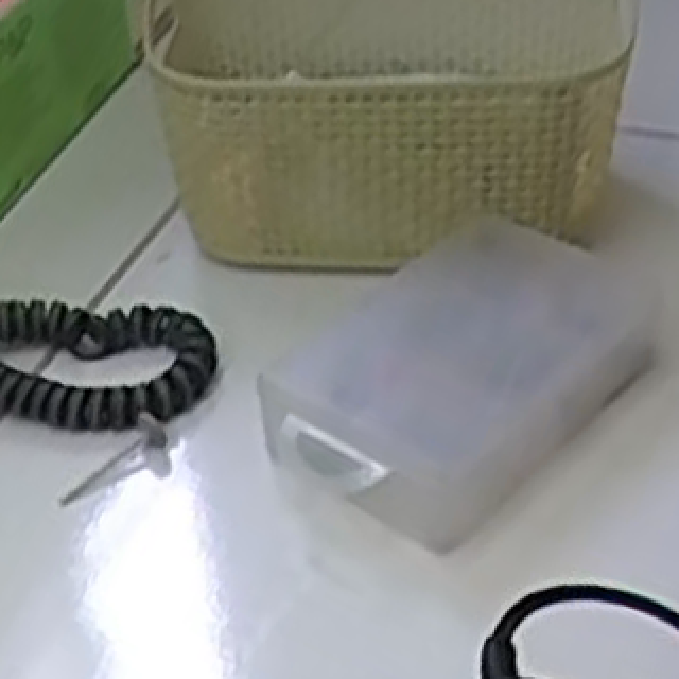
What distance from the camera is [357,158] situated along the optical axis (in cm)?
49.6

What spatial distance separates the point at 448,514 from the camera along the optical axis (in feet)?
1.381

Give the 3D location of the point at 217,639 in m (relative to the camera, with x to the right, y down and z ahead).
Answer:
(-0.037, 0.091, 0.444)

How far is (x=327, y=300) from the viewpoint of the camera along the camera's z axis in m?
0.534

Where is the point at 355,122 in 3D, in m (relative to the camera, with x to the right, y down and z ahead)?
(0.005, -0.072, 0.485)

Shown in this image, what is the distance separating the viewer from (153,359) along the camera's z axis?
494 mm

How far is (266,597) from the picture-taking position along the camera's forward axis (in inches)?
17.27

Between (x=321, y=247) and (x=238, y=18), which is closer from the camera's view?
(x=321, y=247)

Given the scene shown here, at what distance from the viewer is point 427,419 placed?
0.435m

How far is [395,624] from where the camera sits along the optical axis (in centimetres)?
42.8

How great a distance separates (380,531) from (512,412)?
55 mm

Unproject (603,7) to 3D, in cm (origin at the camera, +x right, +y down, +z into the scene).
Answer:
(9.8, -12.4, 55.0)

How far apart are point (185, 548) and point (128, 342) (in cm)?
8.3

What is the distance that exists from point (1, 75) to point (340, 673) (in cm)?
26.6

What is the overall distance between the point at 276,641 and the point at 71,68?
0.282m

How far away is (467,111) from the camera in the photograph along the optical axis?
48.0 cm

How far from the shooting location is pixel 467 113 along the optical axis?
48.1cm

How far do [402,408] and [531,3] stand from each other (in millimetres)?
209

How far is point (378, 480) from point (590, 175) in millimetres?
154
